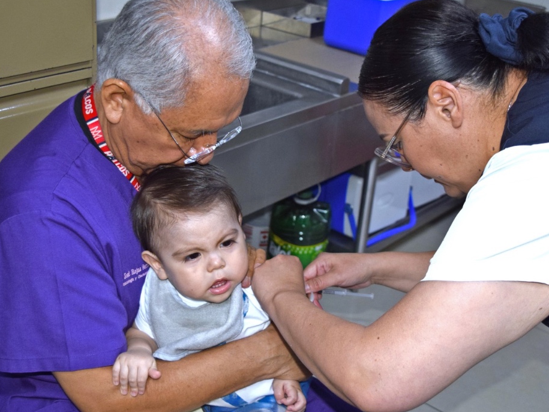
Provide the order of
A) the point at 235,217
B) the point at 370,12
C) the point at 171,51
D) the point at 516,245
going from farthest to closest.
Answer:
the point at 370,12
the point at 235,217
the point at 171,51
the point at 516,245

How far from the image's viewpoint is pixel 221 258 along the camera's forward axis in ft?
4.47

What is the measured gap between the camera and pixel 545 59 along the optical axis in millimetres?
1113

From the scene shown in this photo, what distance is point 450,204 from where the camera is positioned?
3643 millimetres

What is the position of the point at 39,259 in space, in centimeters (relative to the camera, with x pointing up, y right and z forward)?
(-8, -37, 112)

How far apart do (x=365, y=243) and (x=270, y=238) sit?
44 cm

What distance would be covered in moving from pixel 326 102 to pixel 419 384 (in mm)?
1472

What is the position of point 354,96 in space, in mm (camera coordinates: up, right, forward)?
(385, 285, 2456)

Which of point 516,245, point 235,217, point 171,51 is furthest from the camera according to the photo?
point 235,217

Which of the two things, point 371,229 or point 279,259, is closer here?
point 279,259

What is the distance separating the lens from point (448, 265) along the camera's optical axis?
98cm

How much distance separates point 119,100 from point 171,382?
0.51 metres

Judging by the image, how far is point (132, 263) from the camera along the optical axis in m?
1.32

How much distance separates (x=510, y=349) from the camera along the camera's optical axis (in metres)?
2.84

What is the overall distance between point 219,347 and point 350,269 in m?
0.40

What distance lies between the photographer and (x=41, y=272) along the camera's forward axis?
3.68 feet

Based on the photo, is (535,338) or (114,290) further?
(535,338)

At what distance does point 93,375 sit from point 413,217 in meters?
2.13

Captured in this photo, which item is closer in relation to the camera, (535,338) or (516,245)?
(516,245)

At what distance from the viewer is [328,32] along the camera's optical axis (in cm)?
288

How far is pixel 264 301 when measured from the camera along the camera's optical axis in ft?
4.32

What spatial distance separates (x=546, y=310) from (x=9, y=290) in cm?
83

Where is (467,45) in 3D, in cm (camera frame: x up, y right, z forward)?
(27, 33, 116)
